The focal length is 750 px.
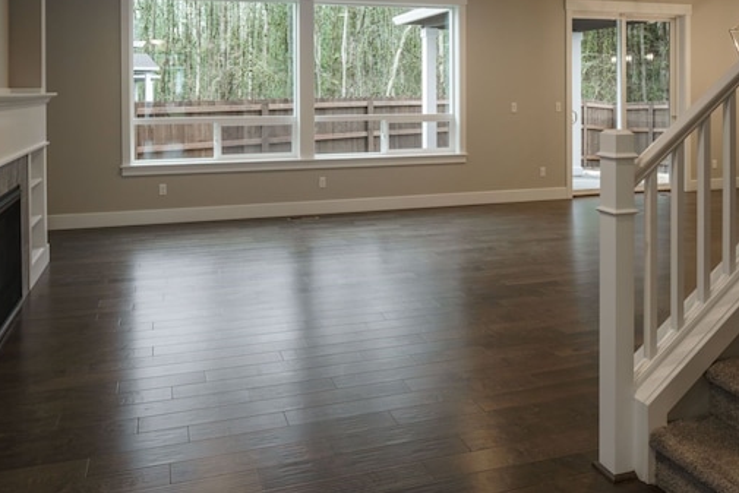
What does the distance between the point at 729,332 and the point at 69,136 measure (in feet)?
21.8

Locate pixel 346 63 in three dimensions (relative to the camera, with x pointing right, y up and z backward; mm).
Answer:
(-264, 2060, -8397)

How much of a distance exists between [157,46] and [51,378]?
5.24m

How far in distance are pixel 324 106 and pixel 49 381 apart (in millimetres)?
5627

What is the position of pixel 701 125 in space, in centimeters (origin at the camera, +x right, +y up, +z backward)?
(101, 37, -229)

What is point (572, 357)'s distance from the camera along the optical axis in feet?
11.3

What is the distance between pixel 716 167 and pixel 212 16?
6.68 metres

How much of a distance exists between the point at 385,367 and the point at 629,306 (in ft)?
4.39

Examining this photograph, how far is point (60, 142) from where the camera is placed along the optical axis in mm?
7384

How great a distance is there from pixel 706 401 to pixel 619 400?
0.30 metres

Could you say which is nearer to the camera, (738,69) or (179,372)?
(738,69)

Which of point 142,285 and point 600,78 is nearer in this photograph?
point 142,285

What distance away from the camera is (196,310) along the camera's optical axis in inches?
171

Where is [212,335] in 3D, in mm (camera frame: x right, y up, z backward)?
(-803, -457, -3853)

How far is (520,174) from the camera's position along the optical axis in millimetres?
9185

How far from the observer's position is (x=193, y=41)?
7.83 meters

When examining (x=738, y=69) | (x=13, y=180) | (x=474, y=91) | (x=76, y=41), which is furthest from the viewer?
(x=474, y=91)

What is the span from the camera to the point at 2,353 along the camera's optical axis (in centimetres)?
359

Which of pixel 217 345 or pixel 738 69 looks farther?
pixel 217 345

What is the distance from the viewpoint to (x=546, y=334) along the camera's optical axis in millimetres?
3812

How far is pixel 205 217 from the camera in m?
7.89

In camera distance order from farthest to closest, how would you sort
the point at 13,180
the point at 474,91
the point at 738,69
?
the point at 474,91
the point at 13,180
the point at 738,69

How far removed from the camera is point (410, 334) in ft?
12.6
